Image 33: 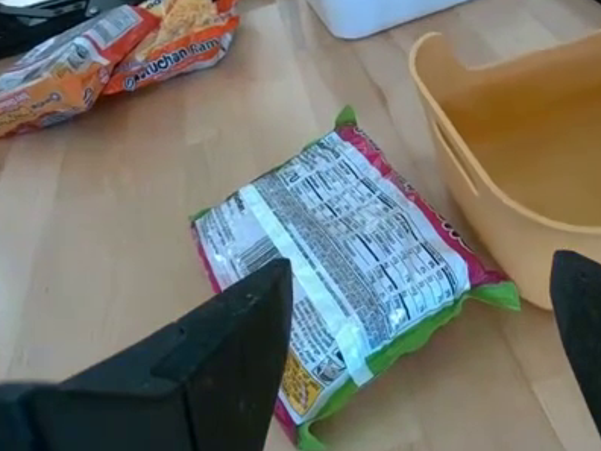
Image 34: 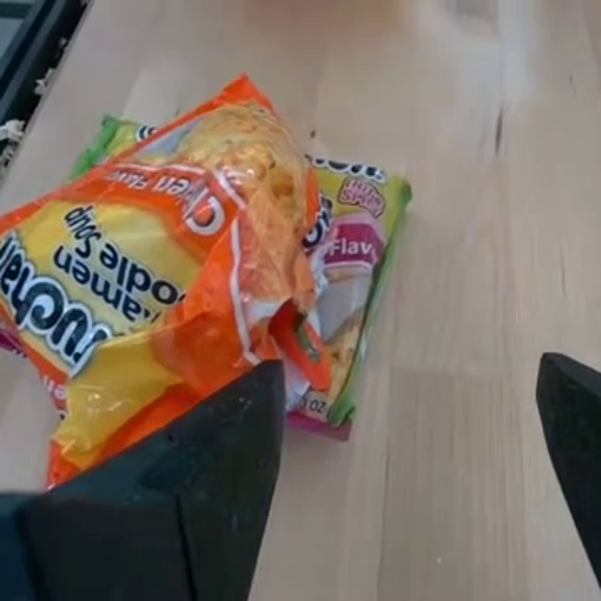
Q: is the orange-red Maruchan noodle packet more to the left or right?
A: Left
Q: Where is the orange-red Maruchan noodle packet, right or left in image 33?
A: Left
